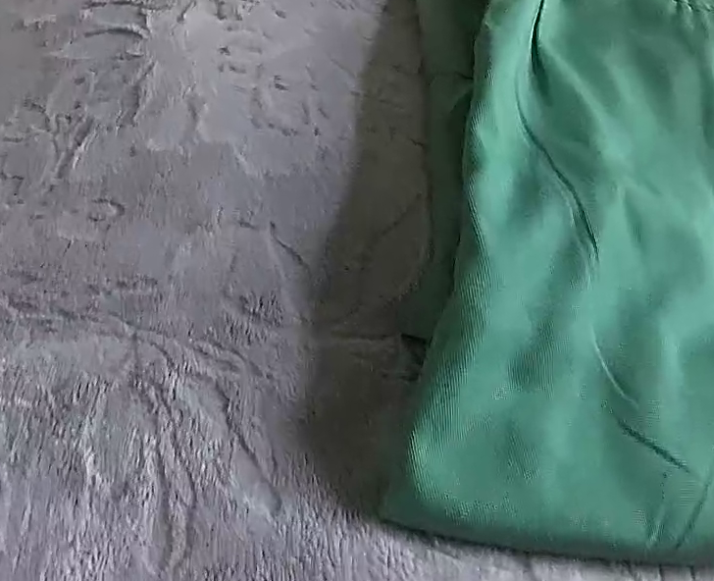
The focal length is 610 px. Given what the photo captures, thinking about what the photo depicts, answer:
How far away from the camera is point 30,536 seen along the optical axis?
0.943 ft

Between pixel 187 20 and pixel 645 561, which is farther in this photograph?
pixel 187 20

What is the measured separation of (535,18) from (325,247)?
277 millimetres

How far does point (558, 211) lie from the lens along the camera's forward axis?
1.257 feet

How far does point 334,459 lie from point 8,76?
1.269 ft

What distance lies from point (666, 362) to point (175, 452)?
318mm

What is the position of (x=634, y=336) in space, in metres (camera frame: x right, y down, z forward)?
(0.181, 0.021, 0.369)

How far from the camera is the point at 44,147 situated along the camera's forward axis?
38.7 cm

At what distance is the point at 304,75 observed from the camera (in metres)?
0.44

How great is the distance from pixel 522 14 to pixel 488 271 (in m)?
0.24

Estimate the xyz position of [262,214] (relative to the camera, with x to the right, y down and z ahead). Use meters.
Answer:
(-0.060, -0.051, 0.392)

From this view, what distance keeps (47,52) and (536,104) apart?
0.37 meters

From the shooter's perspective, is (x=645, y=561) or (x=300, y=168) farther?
(x=300, y=168)

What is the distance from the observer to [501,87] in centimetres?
40.2

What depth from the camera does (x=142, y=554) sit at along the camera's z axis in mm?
295

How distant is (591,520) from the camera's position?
323 millimetres

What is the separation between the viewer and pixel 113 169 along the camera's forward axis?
387mm

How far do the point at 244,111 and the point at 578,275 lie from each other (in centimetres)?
25.0

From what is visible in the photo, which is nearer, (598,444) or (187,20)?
(598,444)

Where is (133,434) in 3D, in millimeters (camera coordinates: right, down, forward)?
(-129, 79, 325)

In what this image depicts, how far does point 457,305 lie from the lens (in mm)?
345
